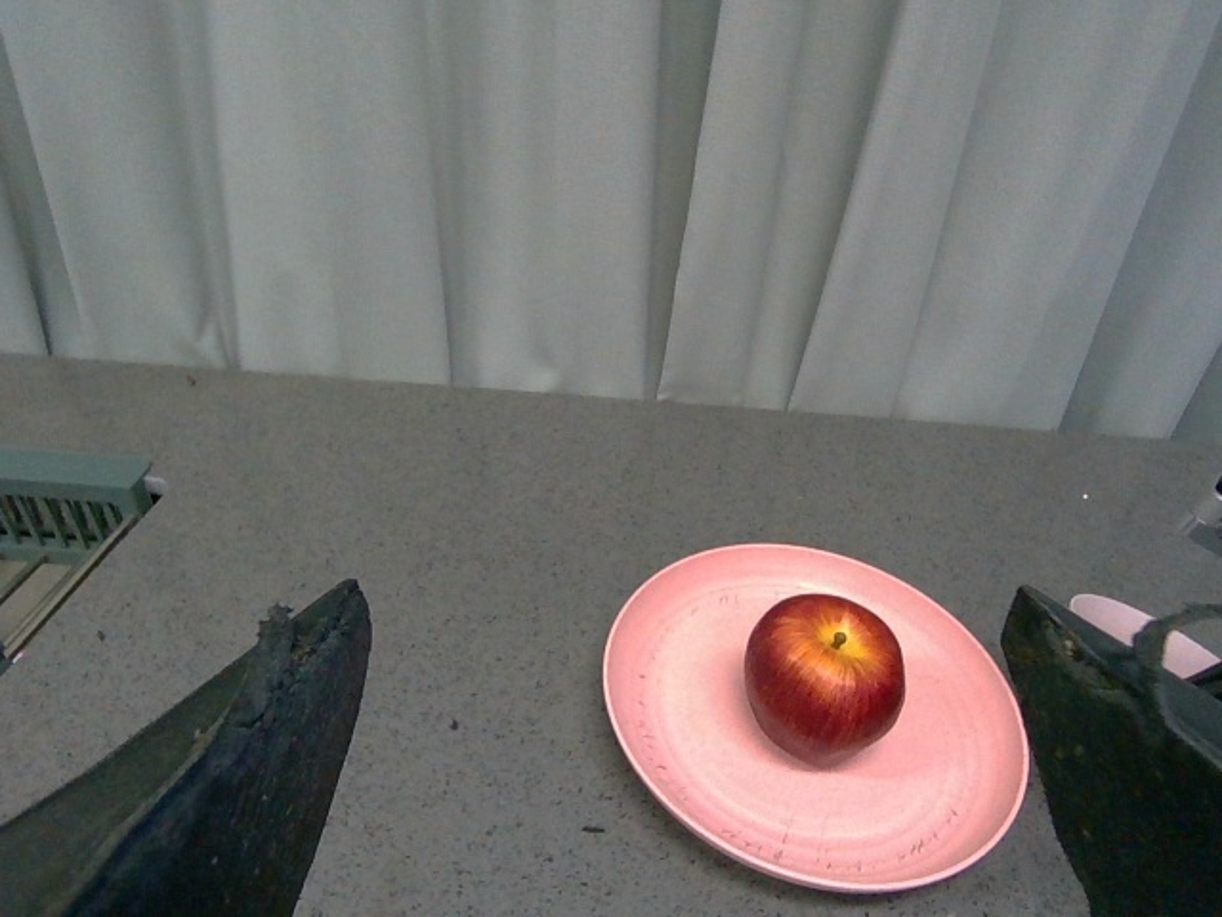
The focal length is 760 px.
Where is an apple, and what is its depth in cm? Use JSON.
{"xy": [821, 660], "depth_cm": 36.9}
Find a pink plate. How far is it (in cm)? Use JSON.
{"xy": [923, 803], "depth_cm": 38.2}
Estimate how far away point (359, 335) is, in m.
0.714
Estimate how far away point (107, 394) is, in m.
0.687
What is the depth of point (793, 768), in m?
0.394
